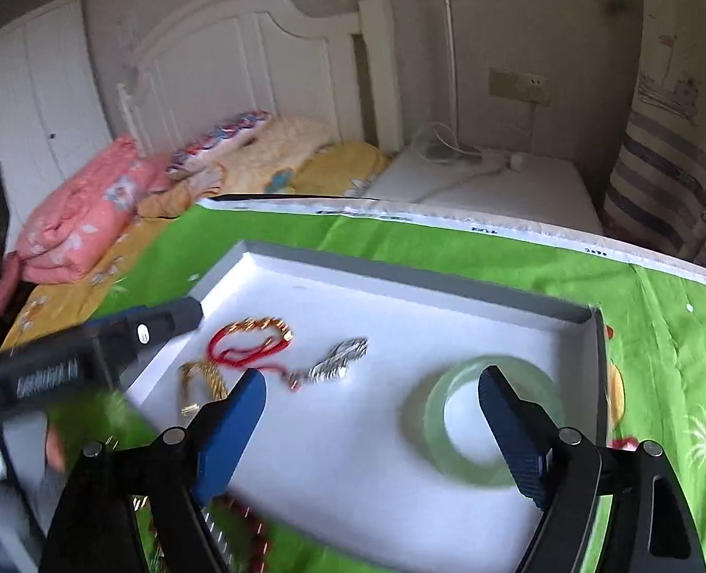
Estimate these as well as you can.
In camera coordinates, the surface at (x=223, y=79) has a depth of 93.8 cm.
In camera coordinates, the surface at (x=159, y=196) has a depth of 85.0 cm.
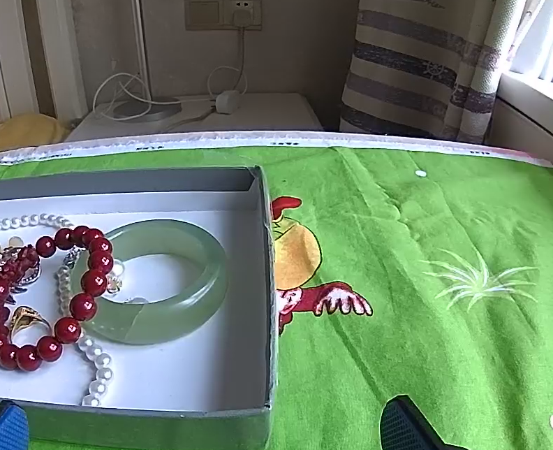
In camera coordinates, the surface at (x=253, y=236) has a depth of 24.5 cm.
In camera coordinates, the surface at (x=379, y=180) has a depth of 32.9 cm.
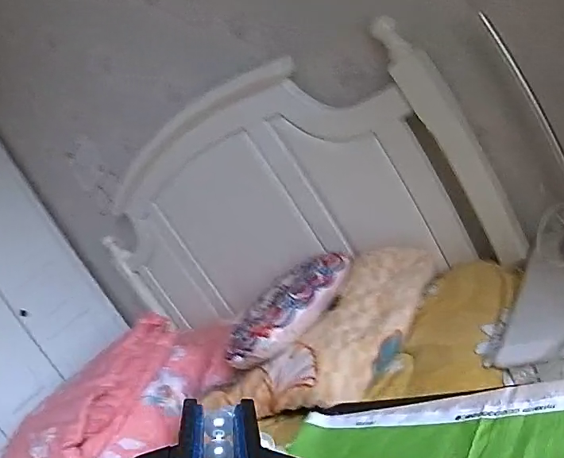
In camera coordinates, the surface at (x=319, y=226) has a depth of 130.4 cm.
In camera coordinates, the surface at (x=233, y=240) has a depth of 153.5 cm.
